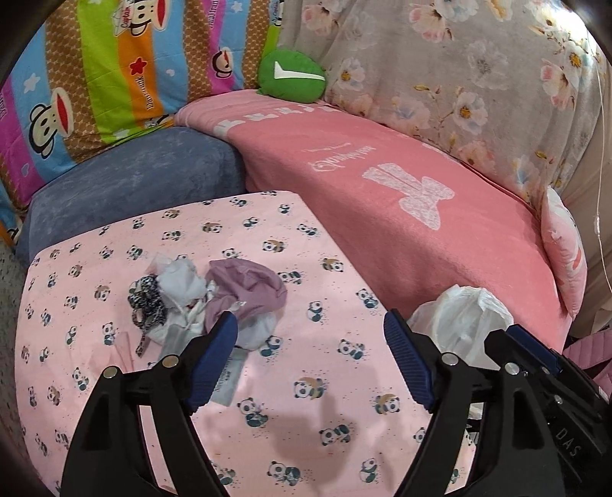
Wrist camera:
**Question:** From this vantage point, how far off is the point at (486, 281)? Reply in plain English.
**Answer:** The depth of the point at (486, 281) is 36.7 cm.

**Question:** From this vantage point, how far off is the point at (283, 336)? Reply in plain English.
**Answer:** The depth of the point at (283, 336) is 27.8 cm.

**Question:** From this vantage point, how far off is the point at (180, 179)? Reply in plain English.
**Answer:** The depth of the point at (180, 179) is 54.5 cm.

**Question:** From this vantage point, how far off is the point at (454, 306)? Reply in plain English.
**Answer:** The depth of the point at (454, 306) is 38.2 cm.

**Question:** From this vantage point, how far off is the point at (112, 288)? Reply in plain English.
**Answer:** The depth of the point at (112, 288) is 25.8 cm.

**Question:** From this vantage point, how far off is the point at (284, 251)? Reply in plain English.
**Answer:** The depth of the point at (284, 251) is 37.6 cm.

